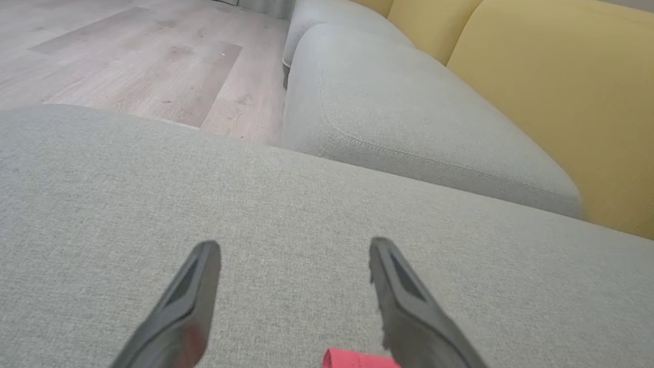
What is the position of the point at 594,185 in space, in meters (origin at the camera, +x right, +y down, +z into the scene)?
(0.546, 0.005, 0.826)

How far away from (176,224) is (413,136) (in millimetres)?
523

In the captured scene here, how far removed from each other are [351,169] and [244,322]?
278 mm

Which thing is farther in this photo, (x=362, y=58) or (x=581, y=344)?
(x=362, y=58)

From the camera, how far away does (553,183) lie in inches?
30.23

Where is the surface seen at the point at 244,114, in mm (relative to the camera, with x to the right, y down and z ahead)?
(-319, -267, 1493)

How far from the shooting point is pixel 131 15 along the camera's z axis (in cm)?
222.5

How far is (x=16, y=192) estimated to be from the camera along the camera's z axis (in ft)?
0.85

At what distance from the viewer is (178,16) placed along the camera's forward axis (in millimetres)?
2534

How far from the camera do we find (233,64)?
6.556ft

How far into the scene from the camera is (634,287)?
404 mm

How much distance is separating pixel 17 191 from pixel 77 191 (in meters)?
0.04

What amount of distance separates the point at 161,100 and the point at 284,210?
4.013 feet

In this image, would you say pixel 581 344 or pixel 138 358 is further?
pixel 581 344

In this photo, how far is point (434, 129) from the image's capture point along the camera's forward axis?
755 mm

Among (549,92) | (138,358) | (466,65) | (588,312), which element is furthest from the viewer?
(466,65)

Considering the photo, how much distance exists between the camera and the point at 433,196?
45.8 cm

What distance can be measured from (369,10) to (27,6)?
73.75 inches

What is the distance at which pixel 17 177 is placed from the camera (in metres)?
0.28

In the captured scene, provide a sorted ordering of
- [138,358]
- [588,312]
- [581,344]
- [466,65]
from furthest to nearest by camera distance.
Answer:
[466,65], [588,312], [581,344], [138,358]

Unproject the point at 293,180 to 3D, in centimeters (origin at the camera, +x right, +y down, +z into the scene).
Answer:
(-3.4, -0.3, 38.7)

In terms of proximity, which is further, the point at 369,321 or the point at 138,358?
the point at 369,321

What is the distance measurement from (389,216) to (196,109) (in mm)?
1185
